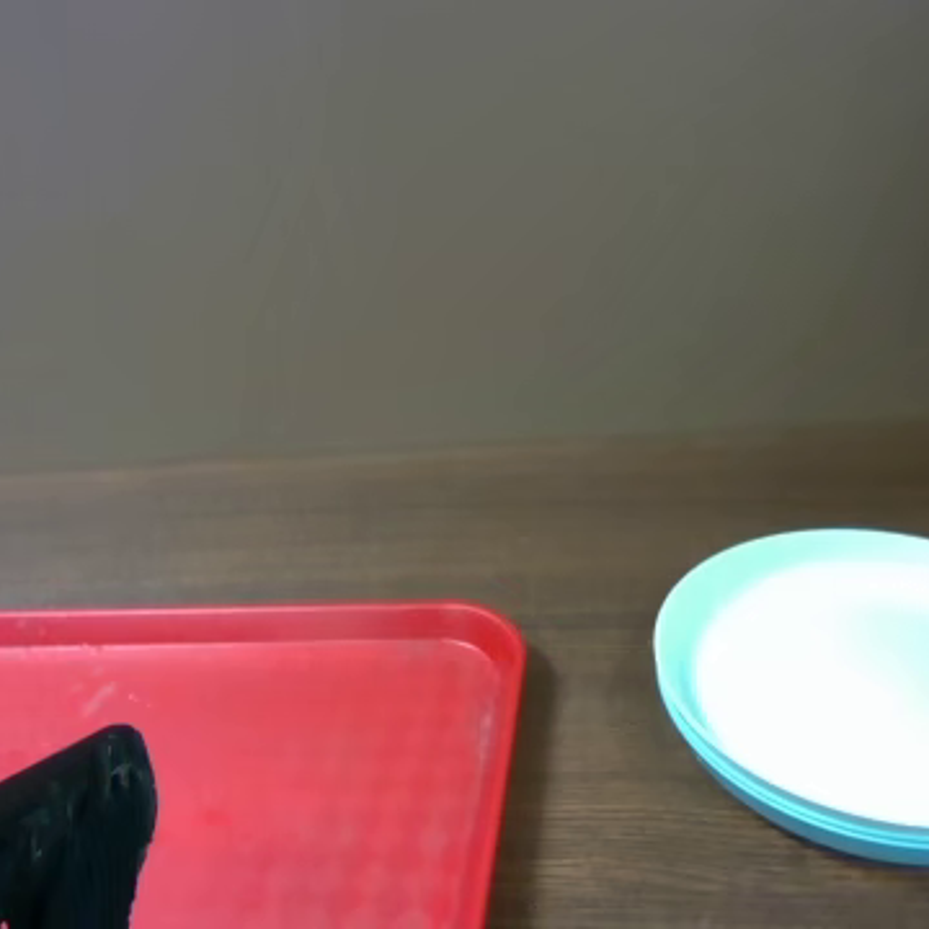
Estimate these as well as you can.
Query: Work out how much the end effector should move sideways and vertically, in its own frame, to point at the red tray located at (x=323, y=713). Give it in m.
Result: The gripper should go 0.106 metres left and 0.190 metres down.
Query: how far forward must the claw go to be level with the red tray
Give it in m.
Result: I'd say 0.225 metres.
